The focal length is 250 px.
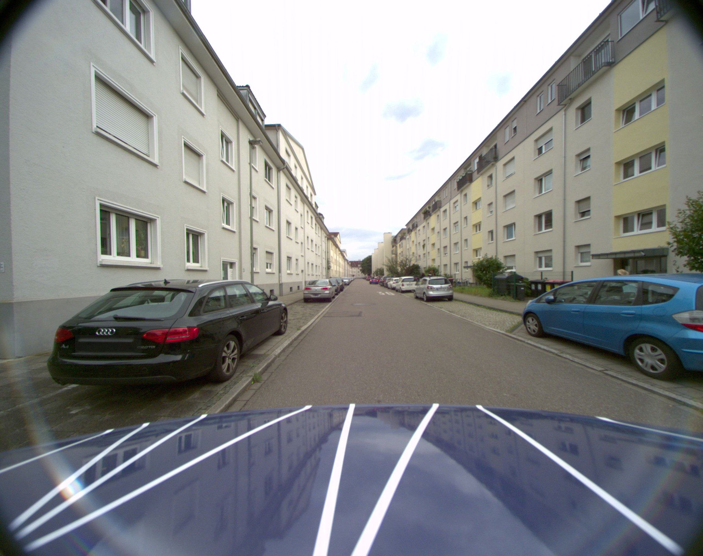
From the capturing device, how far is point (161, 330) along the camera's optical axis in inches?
110

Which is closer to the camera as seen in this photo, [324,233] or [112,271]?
[112,271]

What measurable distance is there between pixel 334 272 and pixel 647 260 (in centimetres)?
5226

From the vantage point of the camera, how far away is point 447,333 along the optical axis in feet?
24.1

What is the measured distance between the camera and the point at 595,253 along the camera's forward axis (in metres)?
13.8

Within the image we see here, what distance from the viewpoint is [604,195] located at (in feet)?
43.3

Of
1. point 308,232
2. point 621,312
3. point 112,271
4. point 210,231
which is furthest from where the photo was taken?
point 308,232

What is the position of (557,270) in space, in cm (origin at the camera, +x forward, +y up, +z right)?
(1643, 66, 1361)

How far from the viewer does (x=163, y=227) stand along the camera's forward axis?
7771 mm

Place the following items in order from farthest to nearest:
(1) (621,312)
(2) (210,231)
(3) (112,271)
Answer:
1. (2) (210,231)
2. (3) (112,271)
3. (1) (621,312)

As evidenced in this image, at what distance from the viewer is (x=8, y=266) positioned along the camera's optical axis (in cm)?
433

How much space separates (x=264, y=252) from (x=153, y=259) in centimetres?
861

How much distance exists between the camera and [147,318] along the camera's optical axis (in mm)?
3459

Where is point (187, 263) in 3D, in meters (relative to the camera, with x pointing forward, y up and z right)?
(9.15, 0.65, -6.15)

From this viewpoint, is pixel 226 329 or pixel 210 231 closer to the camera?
pixel 226 329

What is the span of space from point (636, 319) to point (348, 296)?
57.0 feet

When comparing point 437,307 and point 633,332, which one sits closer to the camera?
point 633,332

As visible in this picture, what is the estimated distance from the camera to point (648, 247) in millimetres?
11254

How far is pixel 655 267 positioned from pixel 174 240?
19.9m

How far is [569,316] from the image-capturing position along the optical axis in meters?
4.99

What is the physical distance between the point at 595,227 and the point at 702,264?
7.80 m

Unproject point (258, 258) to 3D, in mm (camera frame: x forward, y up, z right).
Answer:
(15017, 1344, -5748)

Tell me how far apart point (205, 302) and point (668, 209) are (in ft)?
56.8
